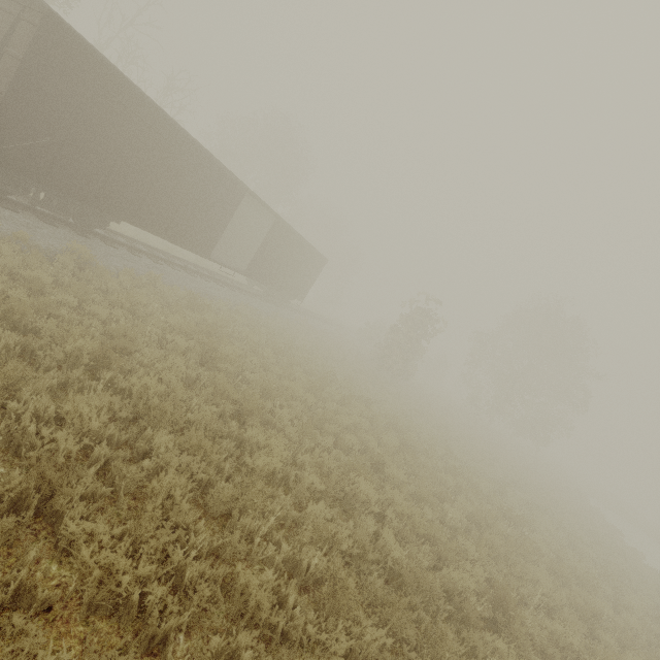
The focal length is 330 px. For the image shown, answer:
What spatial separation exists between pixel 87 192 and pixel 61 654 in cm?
1116

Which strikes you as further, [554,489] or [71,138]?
[554,489]

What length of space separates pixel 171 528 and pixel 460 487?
36.2 feet

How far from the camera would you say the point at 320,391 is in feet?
36.2

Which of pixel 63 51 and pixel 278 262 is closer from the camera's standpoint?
pixel 63 51

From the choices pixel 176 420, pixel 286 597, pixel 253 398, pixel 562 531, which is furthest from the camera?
pixel 562 531

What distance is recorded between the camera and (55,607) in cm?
282

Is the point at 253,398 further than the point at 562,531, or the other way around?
the point at 562,531

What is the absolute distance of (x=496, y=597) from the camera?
5977mm

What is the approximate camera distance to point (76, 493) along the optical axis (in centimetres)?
355

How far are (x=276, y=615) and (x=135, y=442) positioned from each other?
318 centimetres

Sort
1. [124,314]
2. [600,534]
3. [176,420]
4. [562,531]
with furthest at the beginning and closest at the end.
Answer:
[600,534]
[562,531]
[124,314]
[176,420]

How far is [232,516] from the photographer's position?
4.41 m

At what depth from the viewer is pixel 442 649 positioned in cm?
409

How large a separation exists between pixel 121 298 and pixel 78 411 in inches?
204

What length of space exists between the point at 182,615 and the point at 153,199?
12.1 meters

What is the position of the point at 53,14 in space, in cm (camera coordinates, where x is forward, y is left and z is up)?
(738, 619, 704)

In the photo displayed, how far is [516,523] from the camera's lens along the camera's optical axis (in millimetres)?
10906

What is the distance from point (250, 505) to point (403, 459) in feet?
22.3

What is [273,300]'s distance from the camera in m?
23.5

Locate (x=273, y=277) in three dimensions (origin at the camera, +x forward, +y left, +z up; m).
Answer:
(20.20, 3.44, 3.19)

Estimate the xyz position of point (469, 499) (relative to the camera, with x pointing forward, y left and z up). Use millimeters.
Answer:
(10594, -4486, -5446)
